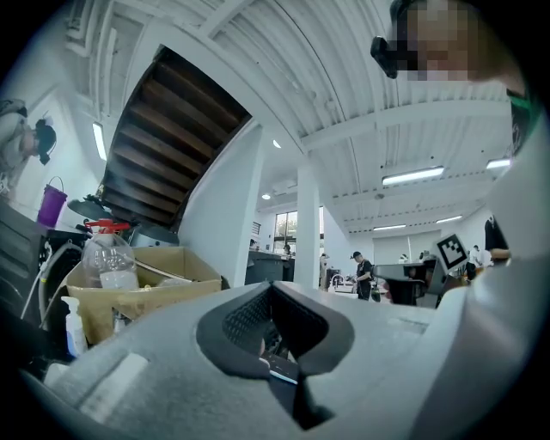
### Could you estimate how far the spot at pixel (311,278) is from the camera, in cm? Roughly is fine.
132

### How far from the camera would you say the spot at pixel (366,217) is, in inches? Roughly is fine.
162

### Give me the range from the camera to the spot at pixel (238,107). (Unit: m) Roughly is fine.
1.26

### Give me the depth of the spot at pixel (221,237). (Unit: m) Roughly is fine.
1.06

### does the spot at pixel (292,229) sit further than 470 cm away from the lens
Yes

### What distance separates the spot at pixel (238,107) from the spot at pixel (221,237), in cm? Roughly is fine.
151

